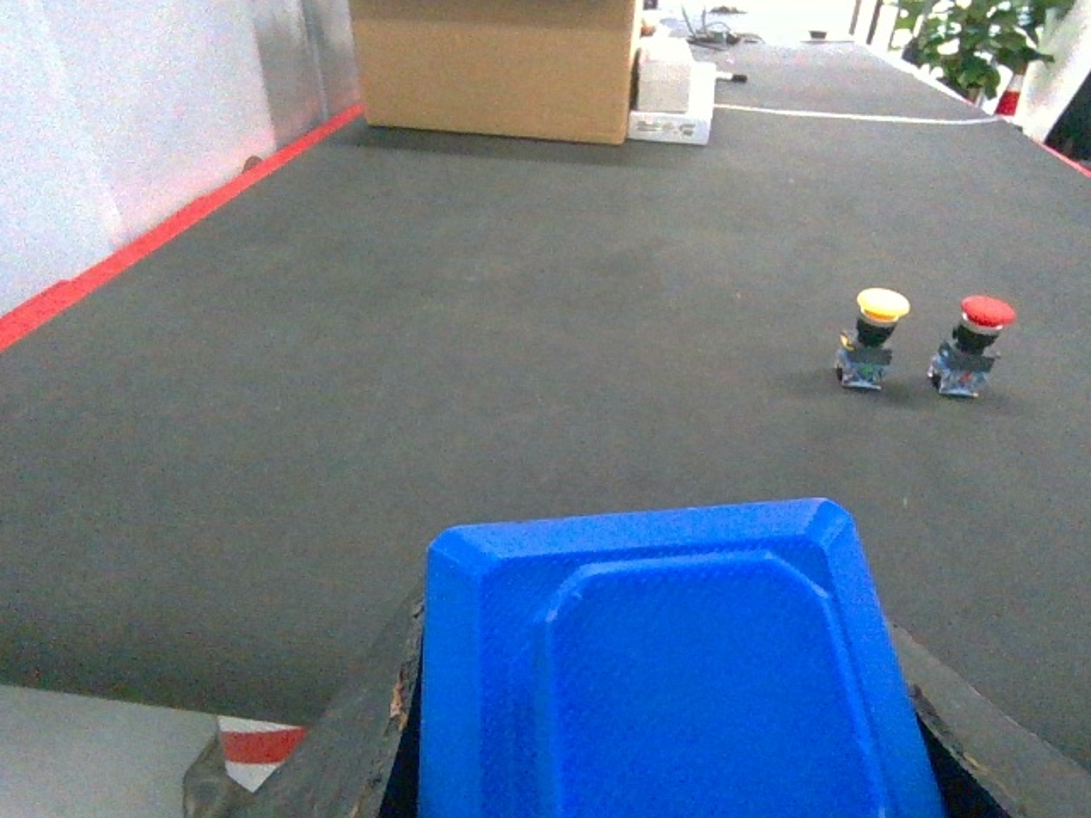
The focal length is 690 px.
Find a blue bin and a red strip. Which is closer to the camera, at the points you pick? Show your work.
Blue bin: at (687, 663), depth ≈ 6.7 cm
Red strip: at (46, 305), depth ≈ 67.2 cm
Compare the depths: 6.7 < 67.2
Closer: blue bin
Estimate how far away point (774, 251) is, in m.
0.823
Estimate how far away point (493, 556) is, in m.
0.070
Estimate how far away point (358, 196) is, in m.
0.926
